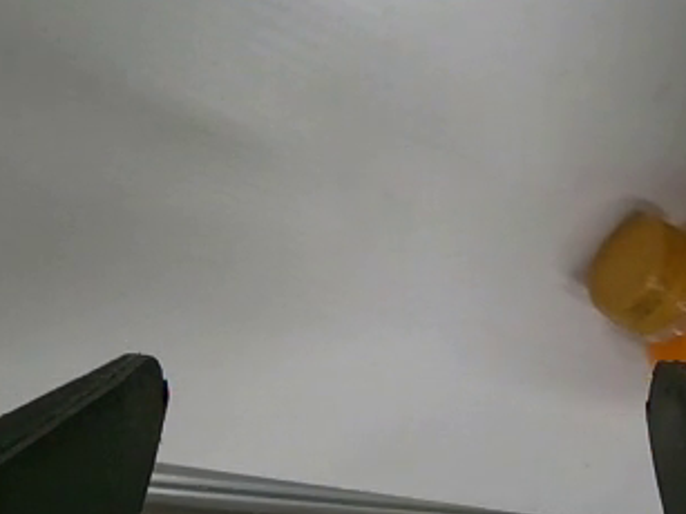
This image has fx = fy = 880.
Where along the depth axis is pixel 162,168, counting from the camera? (in cm) A rough figure will do.

26 centimetres

Between pixel 492,50 and pixel 191,392, what's the distance? (in cm) A rough figure will do.

16 centimetres

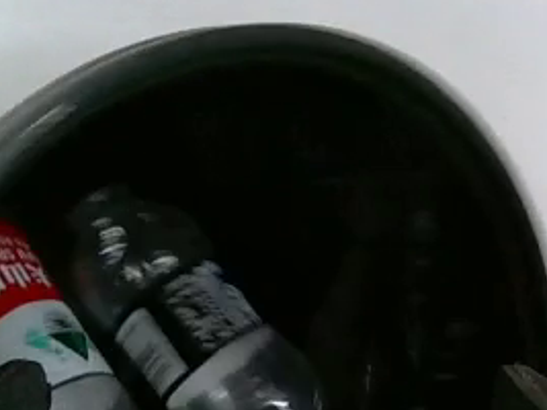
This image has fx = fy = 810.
Where along the depth axis is pixel 39,271, counting from the camera? (in cm) A rough figure will do.

35 centimetres

Between pixel 179,363 and pixel 279,132, what's the distance? (in cm) A rough figure will do.

11 centimetres

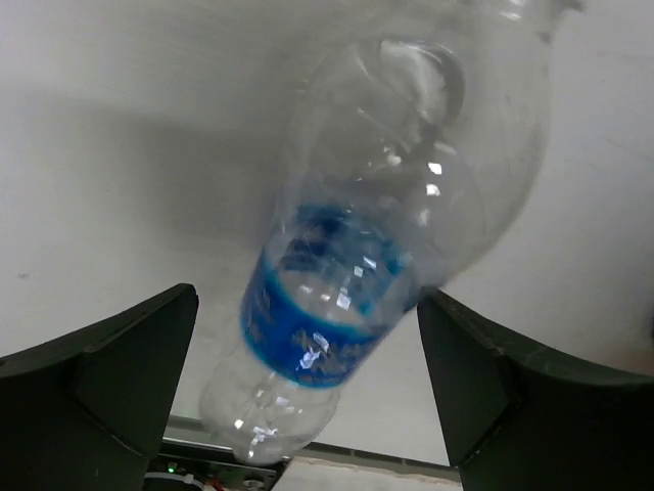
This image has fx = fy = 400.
Where along the depth axis is pixel 28,398, counting from the camera? (in cm) A rough figure will do.

7 centimetres

Between pixel 291,316 and pixel 519,276, what's the distance? (in cm) A rough figure will do.

13 centimetres

